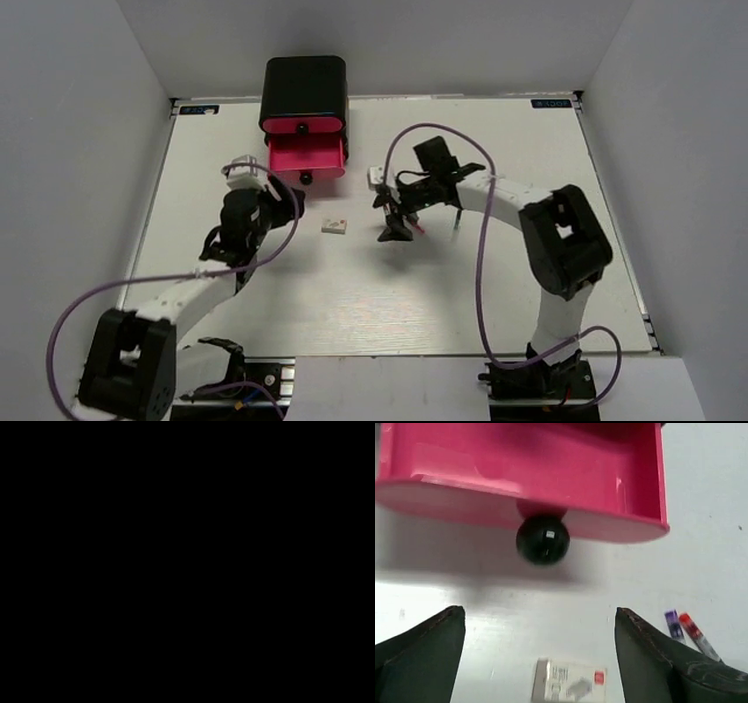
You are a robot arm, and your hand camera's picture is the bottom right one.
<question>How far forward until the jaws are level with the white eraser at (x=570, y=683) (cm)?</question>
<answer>1.8 cm</answer>
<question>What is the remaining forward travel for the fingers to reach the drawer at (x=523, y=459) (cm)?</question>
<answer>11.5 cm</answer>
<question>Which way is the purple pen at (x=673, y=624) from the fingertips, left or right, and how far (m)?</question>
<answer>0.124 m to the right</answer>
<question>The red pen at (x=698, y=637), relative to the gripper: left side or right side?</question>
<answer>Right</answer>
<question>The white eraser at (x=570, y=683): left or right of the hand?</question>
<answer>Right</answer>
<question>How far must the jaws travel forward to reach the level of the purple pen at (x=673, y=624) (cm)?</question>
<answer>9.4 cm</answer>
